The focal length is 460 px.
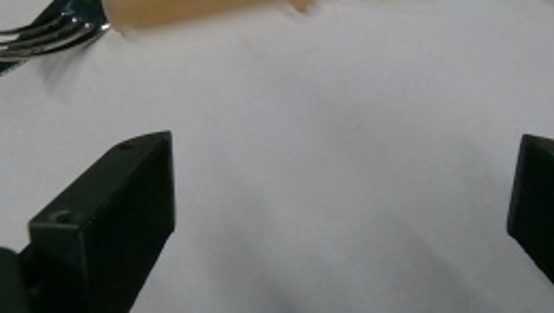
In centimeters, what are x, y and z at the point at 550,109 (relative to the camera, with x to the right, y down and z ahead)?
(8.7, -1.5, 14.2)

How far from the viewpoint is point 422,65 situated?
0.158m

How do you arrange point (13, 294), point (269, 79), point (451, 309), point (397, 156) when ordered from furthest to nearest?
1. point (269, 79)
2. point (397, 156)
3. point (451, 309)
4. point (13, 294)

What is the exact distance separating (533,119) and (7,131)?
0.176m

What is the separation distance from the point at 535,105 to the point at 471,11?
47mm

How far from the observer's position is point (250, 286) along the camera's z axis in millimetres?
124

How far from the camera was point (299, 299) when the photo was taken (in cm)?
12.1

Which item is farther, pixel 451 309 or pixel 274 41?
pixel 274 41

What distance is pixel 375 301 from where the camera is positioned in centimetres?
11.9

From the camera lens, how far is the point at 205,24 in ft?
0.597

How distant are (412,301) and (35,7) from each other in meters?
0.192

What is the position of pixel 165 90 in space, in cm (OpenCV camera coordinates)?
(-4.0, -2.4, 16.6)

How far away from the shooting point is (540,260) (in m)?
0.087

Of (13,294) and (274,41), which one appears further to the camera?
(274,41)

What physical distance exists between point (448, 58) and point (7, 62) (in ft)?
0.548

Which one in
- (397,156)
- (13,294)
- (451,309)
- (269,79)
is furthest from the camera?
(269,79)

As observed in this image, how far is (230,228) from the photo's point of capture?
134 mm

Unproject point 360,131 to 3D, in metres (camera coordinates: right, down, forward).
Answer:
(0.027, -0.008, 0.146)

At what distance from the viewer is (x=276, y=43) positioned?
172 mm

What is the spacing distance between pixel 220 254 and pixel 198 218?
0.043ft

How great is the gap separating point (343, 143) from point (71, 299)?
9.6cm

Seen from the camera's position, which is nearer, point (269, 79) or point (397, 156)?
point (397, 156)

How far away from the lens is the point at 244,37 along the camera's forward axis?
6.91 inches
